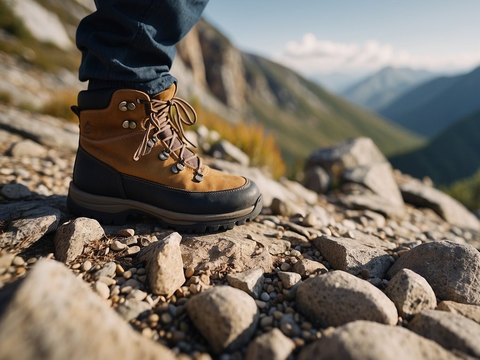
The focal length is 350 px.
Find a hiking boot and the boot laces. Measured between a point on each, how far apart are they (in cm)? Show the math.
Hiking boot: pixel (151, 164), depth ≈ 55.3 cm
Boot laces: pixel (175, 126), depth ≈ 59.9 cm
Difference in the image plane ≈ 6.9 cm
Depth difference = 59.9 - 55.3 = 4.6 cm
Total distance = √(difference in the image plane² + depth difference²) = √(6.9² + 4.6²) = 8.3 cm
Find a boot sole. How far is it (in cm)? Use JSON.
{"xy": [166, 217], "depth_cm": 55.3}
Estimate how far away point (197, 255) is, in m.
0.50
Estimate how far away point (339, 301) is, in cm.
41.0
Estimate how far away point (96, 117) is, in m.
0.54
